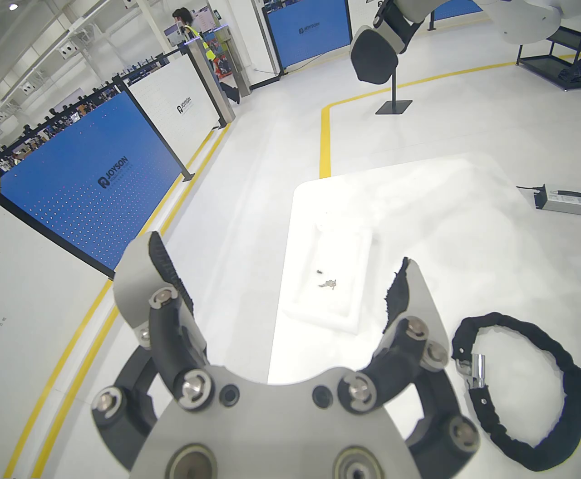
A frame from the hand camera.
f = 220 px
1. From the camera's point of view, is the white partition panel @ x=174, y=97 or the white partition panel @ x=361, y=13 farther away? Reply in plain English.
The white partition panel @ x=361, y=13.
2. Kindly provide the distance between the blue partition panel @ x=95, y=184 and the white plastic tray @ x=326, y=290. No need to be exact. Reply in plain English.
Somewhere around 224 cm.
